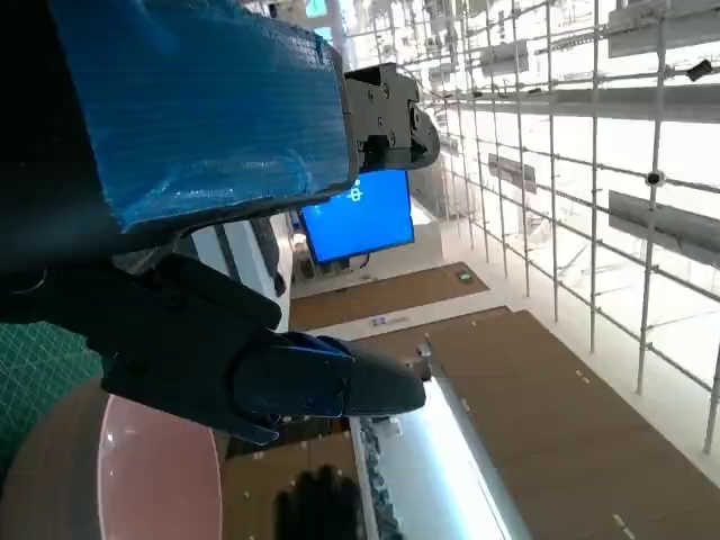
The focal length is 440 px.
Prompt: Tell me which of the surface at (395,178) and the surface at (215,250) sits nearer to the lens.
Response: the surface at (215,250)

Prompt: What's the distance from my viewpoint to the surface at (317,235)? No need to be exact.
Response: about 1.5 meters

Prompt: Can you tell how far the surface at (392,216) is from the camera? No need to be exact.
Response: about 1.5 meters

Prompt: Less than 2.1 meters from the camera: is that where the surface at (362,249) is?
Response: yes

